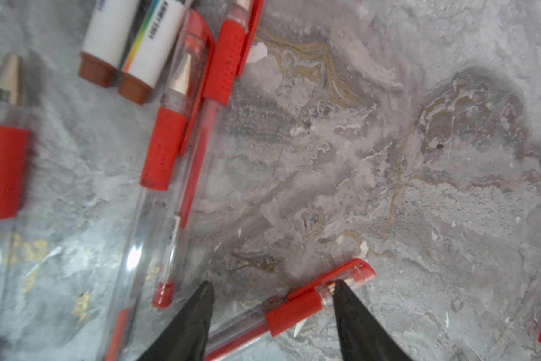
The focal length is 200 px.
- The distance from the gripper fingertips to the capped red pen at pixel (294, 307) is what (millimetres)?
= 20
